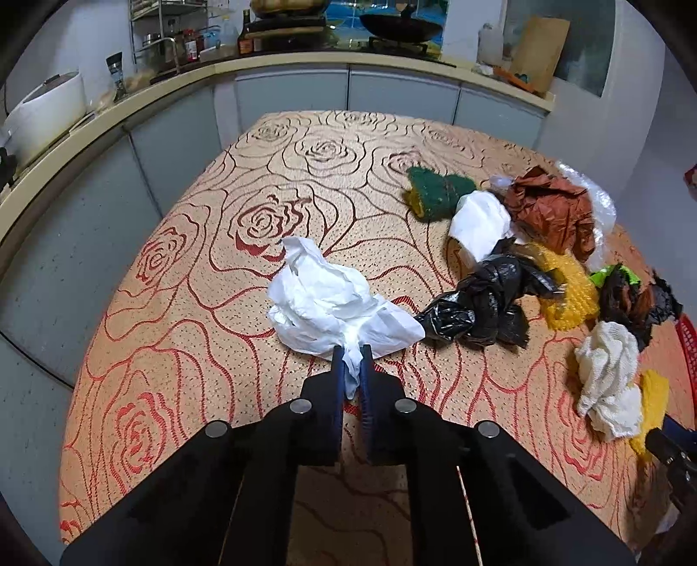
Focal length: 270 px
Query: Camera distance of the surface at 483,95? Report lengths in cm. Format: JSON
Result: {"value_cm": 64.2}
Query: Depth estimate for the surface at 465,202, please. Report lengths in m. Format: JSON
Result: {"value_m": 0.178}
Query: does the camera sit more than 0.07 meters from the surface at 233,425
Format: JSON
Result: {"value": true}
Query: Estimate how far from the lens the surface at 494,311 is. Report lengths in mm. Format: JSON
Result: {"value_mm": 125}
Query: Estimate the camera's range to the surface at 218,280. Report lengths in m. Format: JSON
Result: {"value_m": 0.165}
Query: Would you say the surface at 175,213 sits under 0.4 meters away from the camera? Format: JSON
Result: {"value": true}
